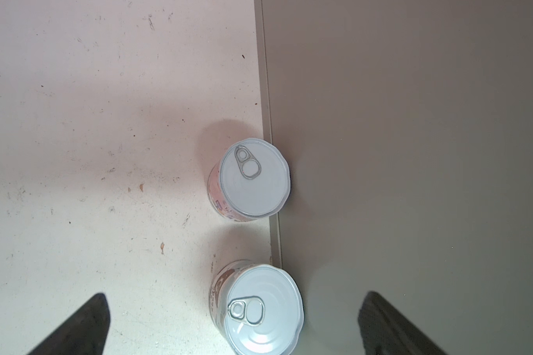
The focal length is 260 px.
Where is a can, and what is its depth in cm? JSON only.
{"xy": [250, 178], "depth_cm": 25.5}
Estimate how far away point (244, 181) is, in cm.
25.3
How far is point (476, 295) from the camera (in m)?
0.13
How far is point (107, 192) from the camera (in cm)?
27.3
